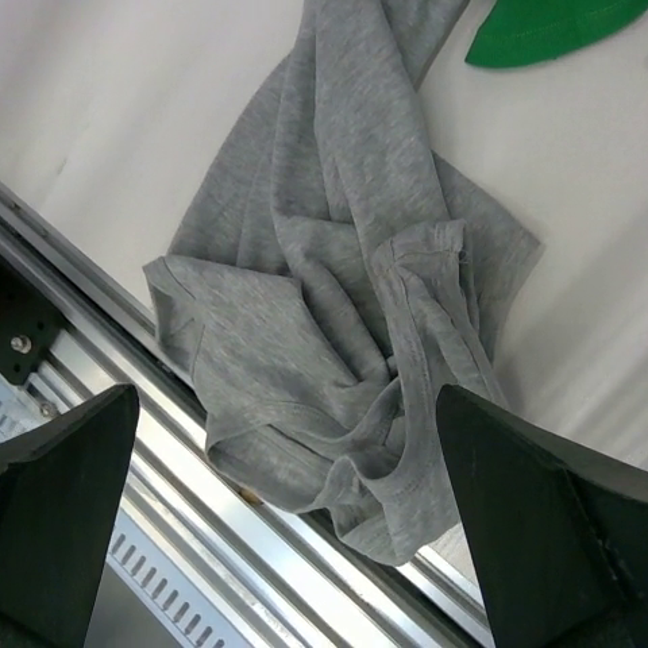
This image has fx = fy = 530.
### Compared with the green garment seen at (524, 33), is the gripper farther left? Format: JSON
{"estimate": true}

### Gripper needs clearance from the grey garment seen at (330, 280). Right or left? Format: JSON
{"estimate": "left"}

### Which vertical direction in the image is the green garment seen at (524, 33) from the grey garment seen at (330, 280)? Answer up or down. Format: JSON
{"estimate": "up"}

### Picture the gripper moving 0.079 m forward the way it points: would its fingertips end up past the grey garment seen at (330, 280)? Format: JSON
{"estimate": false}

